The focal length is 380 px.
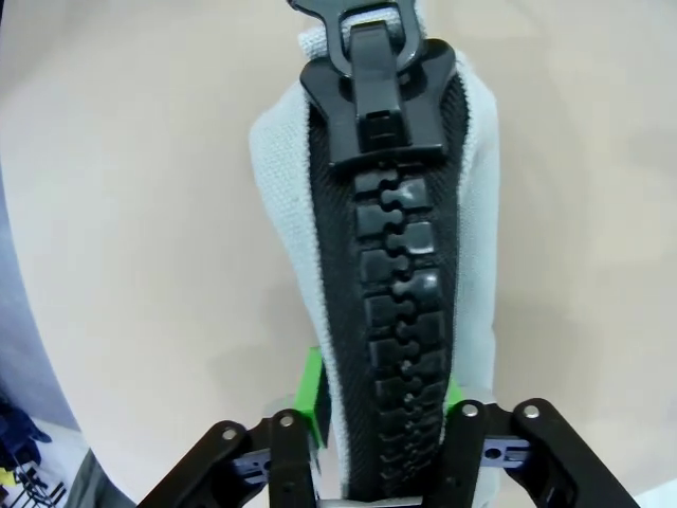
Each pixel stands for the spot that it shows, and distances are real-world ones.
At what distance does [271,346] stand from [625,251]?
17.6 cm

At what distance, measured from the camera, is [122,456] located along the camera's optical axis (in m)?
0.220

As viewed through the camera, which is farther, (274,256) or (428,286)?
(274,256)

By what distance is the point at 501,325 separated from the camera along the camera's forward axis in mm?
162

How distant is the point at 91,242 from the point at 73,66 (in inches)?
3.74

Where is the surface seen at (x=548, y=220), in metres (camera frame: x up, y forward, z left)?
(0.017, 0.147, -0.089)

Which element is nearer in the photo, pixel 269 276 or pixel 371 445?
pixel 371 445

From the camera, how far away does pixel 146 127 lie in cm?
15.2

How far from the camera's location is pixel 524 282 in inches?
6.11

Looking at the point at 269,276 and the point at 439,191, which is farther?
the point at 269,276

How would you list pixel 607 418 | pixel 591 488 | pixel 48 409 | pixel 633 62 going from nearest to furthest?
pixel 591 488 → pixel 633 62 → pixel 607 418 → pixel 48 409

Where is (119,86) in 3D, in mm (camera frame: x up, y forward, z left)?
(82, 147, 104)

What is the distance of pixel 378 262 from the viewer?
0.246 ft

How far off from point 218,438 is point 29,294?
7.57 inches

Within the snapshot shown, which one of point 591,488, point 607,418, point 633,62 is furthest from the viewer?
point 607,418

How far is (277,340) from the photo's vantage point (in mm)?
175

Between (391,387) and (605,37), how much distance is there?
0.169m

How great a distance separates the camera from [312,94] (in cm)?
8.2

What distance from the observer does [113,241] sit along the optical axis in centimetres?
17.0

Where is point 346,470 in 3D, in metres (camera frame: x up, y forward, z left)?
(-0.053, 0.088, -0.002)

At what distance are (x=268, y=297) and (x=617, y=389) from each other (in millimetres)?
196

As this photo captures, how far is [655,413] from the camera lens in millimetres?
169

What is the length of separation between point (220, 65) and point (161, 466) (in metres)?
0.245
